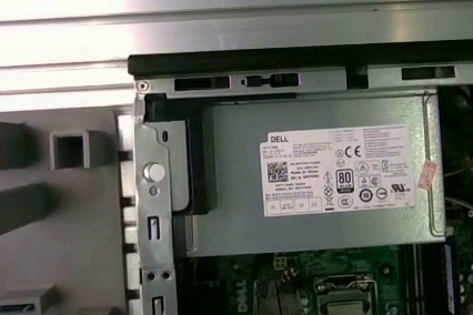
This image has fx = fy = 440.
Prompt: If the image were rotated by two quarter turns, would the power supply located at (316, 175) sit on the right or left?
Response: Left

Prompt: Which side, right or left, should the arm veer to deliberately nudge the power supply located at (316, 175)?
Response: Right

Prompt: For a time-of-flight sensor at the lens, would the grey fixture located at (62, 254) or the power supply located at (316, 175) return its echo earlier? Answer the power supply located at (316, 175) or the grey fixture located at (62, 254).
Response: The power supply

